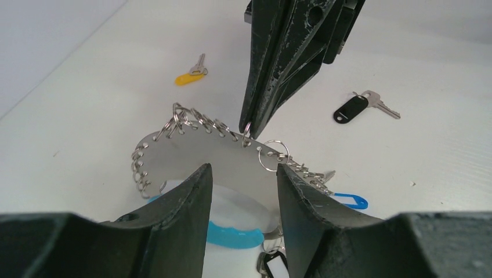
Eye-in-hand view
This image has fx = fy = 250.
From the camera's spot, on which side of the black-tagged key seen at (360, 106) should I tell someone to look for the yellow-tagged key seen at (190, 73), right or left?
Left
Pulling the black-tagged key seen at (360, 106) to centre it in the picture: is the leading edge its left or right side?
Left
